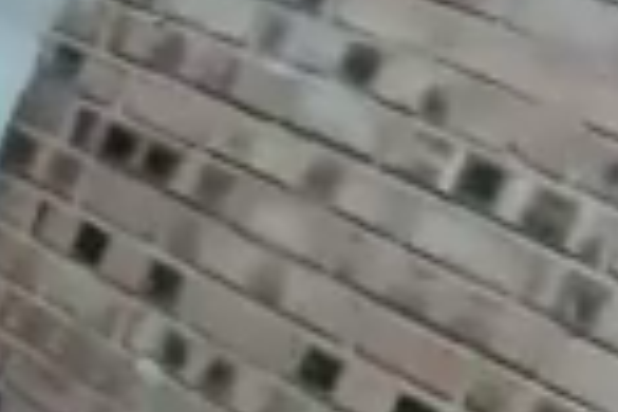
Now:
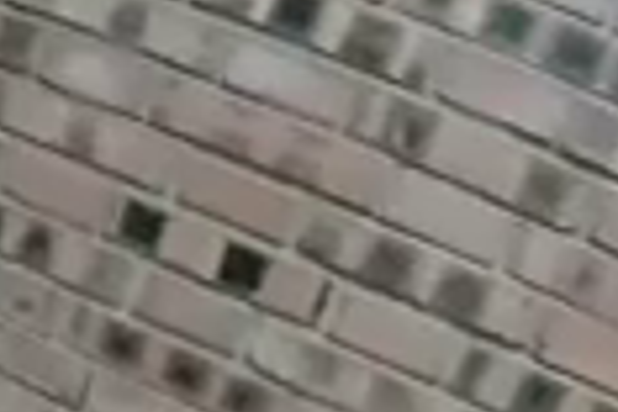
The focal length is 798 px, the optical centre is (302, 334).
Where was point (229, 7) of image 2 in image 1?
[417, 174]
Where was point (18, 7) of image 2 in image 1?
[218, 157]
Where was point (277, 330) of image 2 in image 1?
out of view
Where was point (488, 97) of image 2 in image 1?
out of view
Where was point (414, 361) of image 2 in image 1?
out of view
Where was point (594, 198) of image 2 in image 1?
out of view
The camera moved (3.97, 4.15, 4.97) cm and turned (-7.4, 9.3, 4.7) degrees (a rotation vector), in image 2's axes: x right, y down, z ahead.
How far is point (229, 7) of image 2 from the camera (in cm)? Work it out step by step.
Same point in image 1: (417, 174)
Lens distortion: too large to triangulate
Depth by eye ≈ 71.9 cm
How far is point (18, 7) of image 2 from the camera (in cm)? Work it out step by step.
Same point in image 1: (218, 157)
Lens distortion: too large to triangulate
Depth by eye ≈ 75.1 cm
